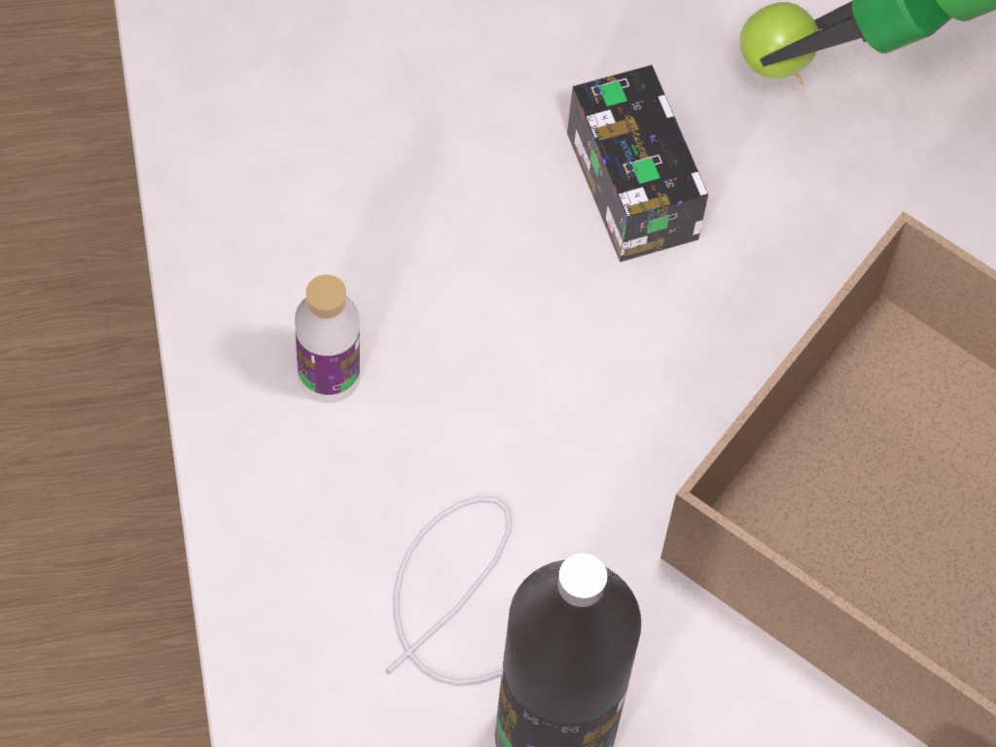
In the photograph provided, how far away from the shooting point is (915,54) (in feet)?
7.420

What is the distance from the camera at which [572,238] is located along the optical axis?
216.9 centimetres

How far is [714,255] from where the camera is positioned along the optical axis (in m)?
2.167

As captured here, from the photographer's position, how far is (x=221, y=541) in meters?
2.039

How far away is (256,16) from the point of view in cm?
225.3

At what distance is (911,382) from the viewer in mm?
2120

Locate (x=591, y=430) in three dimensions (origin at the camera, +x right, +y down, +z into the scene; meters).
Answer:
(0.073, 0.044, 2.093)

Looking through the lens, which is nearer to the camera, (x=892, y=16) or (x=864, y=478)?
(x=892, y=16)

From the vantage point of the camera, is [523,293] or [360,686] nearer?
[360,686]

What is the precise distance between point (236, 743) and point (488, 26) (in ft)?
2.157

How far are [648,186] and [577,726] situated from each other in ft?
1.578

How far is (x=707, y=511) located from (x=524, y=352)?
255mm

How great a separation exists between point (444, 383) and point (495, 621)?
0.663ft

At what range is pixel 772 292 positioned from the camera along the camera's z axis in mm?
2154

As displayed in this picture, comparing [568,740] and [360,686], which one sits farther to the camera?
[360,686]

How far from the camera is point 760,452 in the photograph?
2.087 metres

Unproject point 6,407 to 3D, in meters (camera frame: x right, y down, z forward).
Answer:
(-0.545, 0.037, 2.986)

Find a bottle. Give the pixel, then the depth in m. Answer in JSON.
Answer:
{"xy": [327, 340], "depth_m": 2.005}
